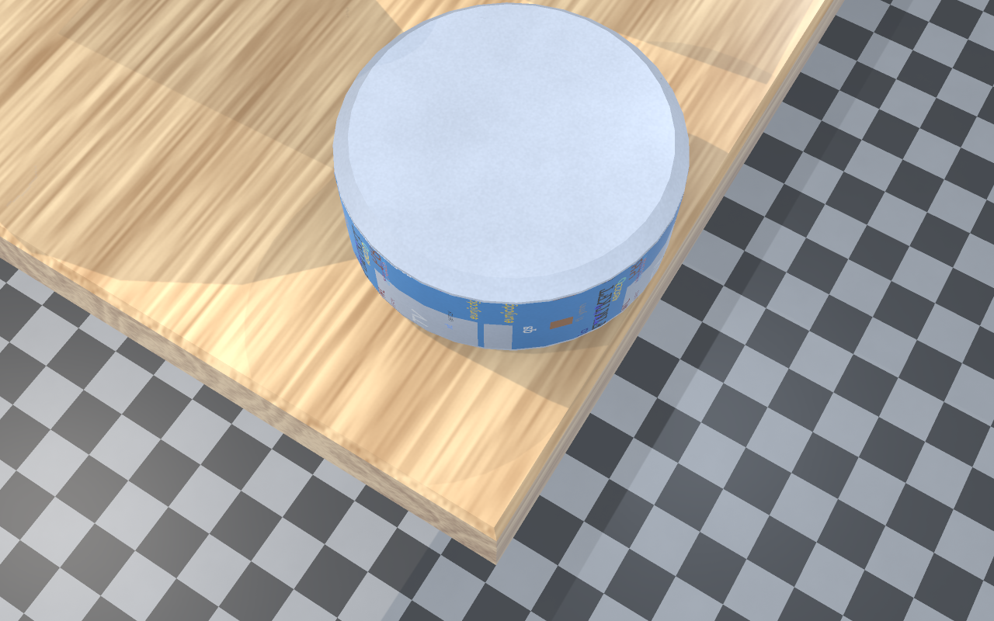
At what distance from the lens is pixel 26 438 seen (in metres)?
1.002

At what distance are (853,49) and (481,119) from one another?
1.040 meters

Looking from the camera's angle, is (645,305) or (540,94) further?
(645,305)

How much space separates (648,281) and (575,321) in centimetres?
2.6

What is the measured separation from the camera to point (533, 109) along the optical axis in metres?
0.263

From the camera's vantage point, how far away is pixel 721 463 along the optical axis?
0.996 m

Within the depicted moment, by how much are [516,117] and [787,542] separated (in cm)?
78.7

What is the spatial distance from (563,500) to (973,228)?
0.500 metres

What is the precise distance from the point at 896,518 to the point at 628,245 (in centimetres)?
82.0

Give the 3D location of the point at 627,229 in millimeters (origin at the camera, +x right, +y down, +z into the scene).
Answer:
(29, -18, 249)

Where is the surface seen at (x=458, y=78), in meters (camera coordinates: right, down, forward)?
(-0.009, -0.056, 0.267)

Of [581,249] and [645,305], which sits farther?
[645,305]

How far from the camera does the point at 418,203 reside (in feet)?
0.826

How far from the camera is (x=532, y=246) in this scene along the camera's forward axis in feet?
0.811

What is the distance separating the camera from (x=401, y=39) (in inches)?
10.70

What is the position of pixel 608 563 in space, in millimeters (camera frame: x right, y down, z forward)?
(96, 219, 957)

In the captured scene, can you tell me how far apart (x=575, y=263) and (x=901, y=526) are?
0.827 m

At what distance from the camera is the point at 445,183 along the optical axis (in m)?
0.254

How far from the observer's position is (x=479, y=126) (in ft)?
0.856

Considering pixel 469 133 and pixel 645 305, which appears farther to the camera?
pixel 645 305

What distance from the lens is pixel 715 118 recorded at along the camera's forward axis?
305 millimetres
